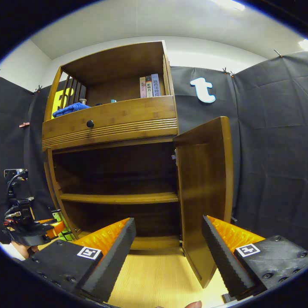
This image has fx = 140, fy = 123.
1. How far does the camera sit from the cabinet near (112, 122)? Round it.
Approximately 43 centimetres.
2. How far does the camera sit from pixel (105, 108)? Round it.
Approximately 43 centimetres.
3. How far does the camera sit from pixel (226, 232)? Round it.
Approximately 9 centimetres.
